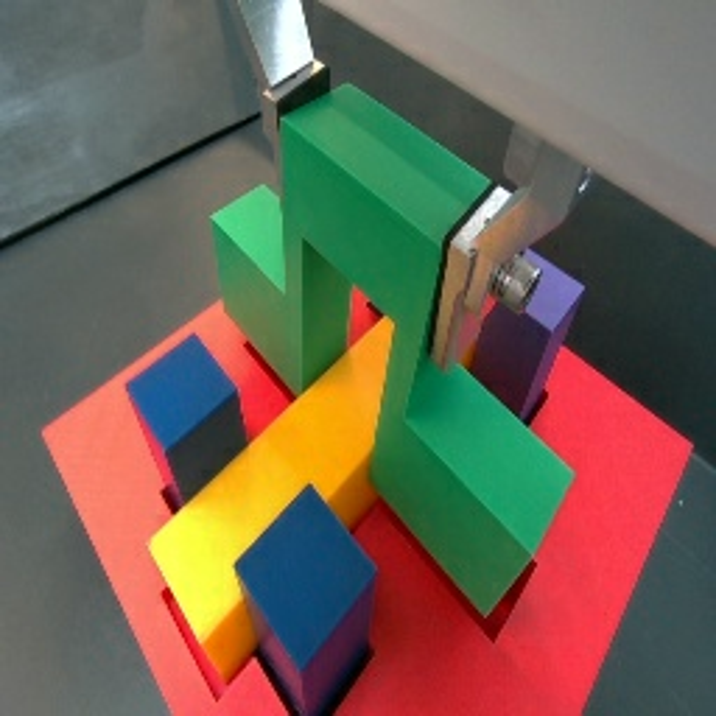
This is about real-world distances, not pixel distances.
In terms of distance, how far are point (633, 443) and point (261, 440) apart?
7.16 inches

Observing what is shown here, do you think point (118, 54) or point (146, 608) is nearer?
point (146, 608)

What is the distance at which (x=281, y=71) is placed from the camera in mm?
127

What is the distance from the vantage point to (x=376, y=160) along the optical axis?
0.390ft

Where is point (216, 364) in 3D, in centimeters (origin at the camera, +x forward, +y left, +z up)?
(16.4, 5.0, -0.2)

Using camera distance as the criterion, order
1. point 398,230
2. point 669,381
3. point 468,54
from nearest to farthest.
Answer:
point 468,54 < point 398,230 < point 669,381

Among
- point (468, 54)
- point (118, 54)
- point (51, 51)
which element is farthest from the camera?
point (118, 54)

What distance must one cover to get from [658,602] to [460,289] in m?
0.217

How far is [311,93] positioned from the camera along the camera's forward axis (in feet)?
0.434

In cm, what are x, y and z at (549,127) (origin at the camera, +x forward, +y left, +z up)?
(6.9, -3.2, 2.8)

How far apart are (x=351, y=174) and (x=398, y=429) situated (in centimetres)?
6.5

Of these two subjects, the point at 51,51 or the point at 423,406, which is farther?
the point at 51,51

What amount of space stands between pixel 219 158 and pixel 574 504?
0.398 meters

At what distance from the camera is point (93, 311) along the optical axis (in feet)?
1.087

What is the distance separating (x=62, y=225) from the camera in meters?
0.385

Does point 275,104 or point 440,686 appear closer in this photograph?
point 275,104

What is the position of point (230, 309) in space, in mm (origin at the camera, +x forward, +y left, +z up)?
(213, 58, 18)

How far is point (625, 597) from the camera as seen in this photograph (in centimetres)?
17.8

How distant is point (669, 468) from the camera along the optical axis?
20.9 cm

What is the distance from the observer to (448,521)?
147 millimetres

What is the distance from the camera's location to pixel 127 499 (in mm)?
195

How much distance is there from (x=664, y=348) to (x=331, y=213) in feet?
0.837

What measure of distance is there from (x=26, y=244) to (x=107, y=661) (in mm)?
291
